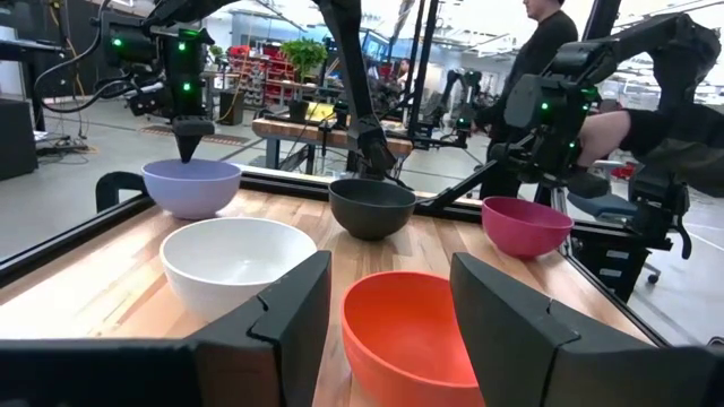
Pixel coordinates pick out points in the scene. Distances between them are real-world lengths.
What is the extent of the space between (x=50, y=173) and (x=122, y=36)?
343.3cm

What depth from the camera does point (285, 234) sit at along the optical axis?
1.444 feet

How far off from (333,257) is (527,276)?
0.993 ft

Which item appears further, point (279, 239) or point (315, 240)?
point (315, 240)

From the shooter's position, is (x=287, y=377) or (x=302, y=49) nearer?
(x=287, y=377)

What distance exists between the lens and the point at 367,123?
0.704m

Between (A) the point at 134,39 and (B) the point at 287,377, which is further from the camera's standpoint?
(A) the point at 134,39

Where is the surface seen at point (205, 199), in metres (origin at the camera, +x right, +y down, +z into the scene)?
(-0.246, -0.011, 0.565)

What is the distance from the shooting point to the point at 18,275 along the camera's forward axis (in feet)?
1.272

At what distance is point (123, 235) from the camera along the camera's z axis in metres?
0.508

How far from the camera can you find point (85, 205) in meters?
2.606

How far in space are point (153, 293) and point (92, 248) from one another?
0.471ft

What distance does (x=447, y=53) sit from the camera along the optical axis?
4385 millimetres

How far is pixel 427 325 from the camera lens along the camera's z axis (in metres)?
0.382

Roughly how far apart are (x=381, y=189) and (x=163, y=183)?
14.04 inches

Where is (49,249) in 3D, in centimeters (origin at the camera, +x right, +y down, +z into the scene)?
(-37.2, 5.0, 42.7)

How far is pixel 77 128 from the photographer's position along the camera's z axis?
4319mm

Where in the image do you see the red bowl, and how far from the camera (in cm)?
[408, 332], 37.5 cm

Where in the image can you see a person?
(553,45)
